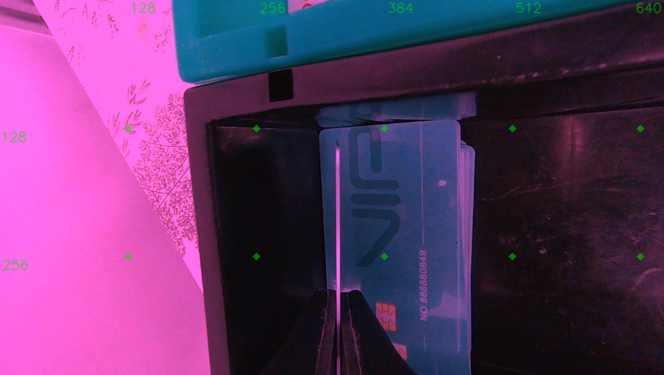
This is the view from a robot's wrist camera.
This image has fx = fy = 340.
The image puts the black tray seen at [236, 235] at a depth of 10.1 cm.
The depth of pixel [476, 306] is 13.6 cm.
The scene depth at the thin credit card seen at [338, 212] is 13.3 cm.
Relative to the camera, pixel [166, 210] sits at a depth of 23.3 cm.
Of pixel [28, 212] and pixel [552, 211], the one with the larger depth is pixel [28, 212].
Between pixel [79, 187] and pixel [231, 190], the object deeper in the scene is pixel [79, 187].
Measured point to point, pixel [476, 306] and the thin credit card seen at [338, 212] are 6.8 cm apart.
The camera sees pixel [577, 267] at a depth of 11.8 cm.
